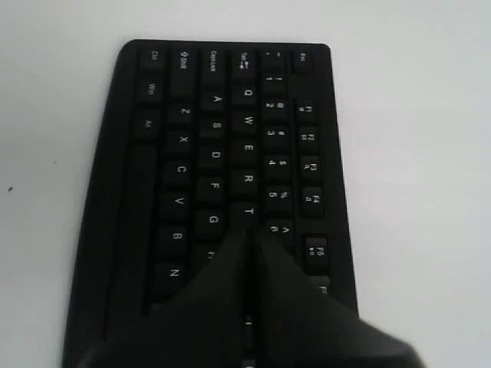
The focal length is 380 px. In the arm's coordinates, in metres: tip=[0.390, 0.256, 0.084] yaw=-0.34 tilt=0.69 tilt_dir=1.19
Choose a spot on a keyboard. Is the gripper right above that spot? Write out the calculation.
Keyboard: at (219, 139)
Going straight down, the gripper lands at: (238, 284)
Error right in the picture: about -0.013 m
Error up in the picture: about 0.079 m
Picture right, in the arm's axes = (cos(yaw), sin(yaw)) = (cos(-0.34), sin(-0.34)) = (0.943, -0.333)
Picture up, in the arm's axes = (-sin(yaw), cos(yaw)) = (0.333, 0.943)
Move = error right * picture right + error up * picture up = -0.013 * (0.943, -0.333) + 0.079 * (0.333, 0.943) = (0.014, 0.079) m
Goal = tip + move = (0.390, 0.256) + (0.014, 0.079) = (0.404, 0.335) m
Length of the move = sqrt(0.014^2 + 0.079^2) = 0.080 m
Lined up (within 0.02 m)? 0.080 >= 0.02, so no
